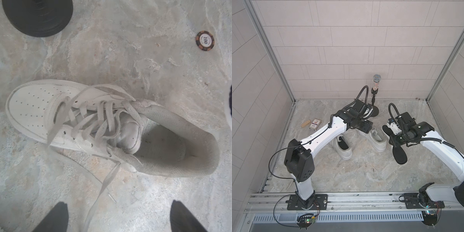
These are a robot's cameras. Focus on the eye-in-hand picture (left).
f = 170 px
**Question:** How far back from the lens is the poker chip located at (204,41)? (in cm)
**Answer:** 33.7 centimeters

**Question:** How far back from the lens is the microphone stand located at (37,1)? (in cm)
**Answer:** 27.9 centimeters

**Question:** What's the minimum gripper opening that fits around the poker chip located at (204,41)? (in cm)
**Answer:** 4.0 centimeters

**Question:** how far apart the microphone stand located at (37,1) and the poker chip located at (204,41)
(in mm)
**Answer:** 313 millimeters

